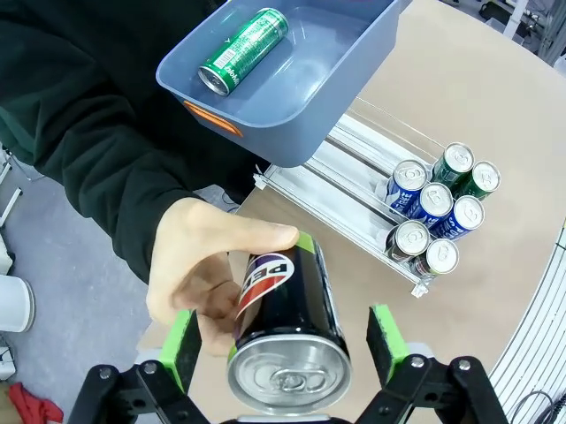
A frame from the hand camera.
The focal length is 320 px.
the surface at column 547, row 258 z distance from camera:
49.2 centimetres
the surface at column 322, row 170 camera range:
61.3 centimetres
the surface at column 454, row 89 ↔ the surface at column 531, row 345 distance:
64.5 centimetres
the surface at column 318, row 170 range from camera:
61.4 centimetres
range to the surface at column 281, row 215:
60.8 centimetres
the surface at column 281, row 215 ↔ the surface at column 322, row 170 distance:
11.8 centimetres
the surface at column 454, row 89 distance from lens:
61.9 centimetres
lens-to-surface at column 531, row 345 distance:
56.0 centimetres
